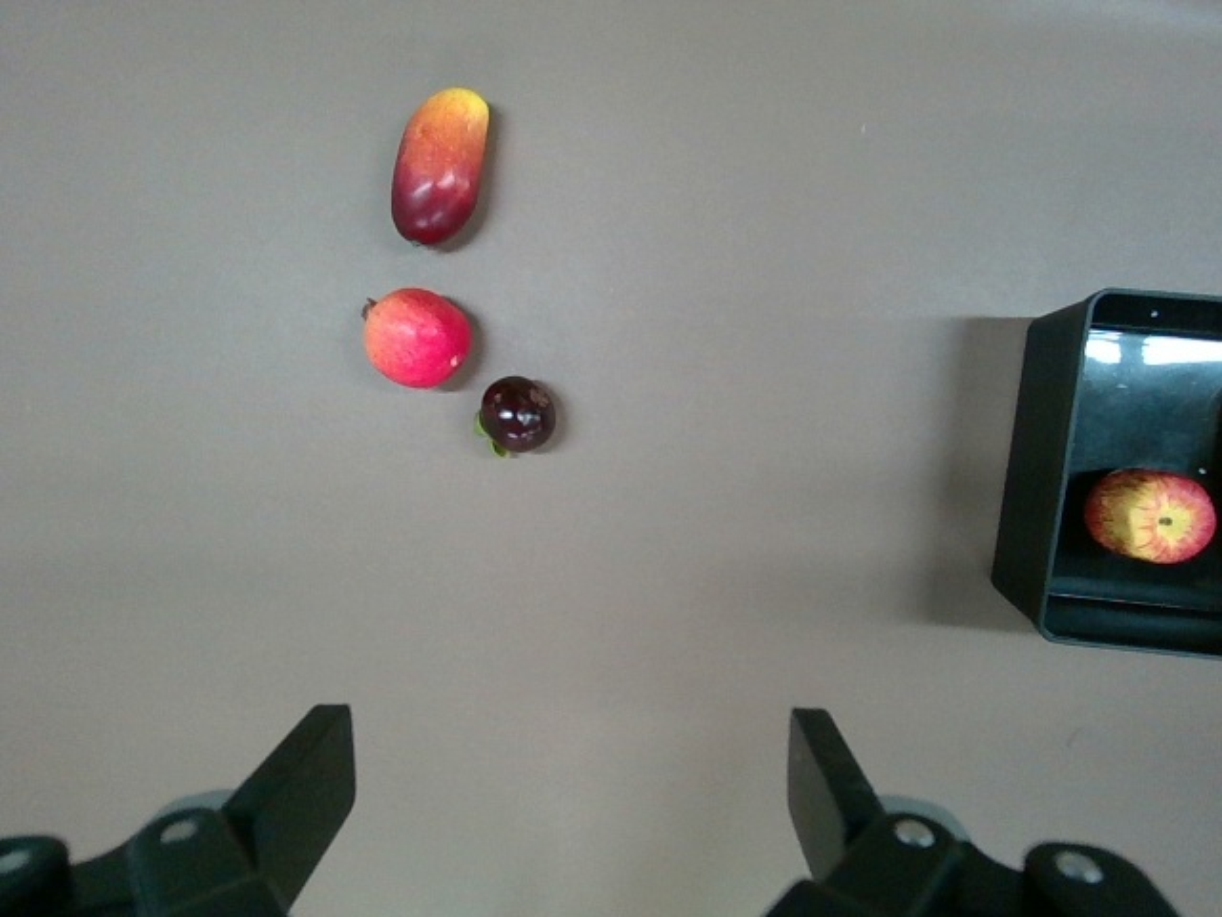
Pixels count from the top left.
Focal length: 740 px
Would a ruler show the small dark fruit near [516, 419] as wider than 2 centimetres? Yes
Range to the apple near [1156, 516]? It's about 53.0 centimetres away.
